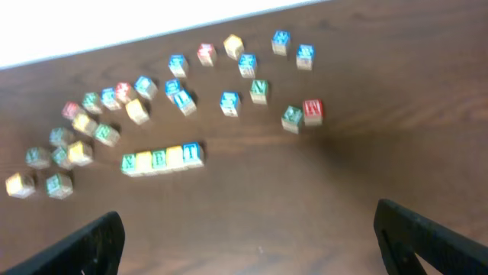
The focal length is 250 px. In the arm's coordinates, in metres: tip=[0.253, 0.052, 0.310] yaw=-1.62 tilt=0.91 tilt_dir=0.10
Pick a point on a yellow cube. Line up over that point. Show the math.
Yellow cube: pixel (175, 163)
Spot straight below the gripper: (282, 253)
Gap right in the picture ≈ -0.176 m
Gap up in the picture ≈ 0.144 m
Picture right, in the arm's axes = (cos(yaw), sin(yaw)) = (cos(-1.62), sin(-1.62)) = (-0.049, -0.999)
Picture up, in the arm's axes = (-sin(yaw), cos(yaw)) = (0.999, -0.049)
Move = gap right × picture right + gap up × picture up = -0.176 × (-0.049, -0.999) + 0.144 × (0.999, -0.049) = (0.152, 0.169) m
New position = tip + move = (0.253, 0.052) + (0.152, 0.169) = (0.405, 0.221) m
Length of the move = √(0.152² + 0.169²) = 0.227 m
Lined up to begin with (within 0.02 m)? 0.227 ≥ 0.02, so no
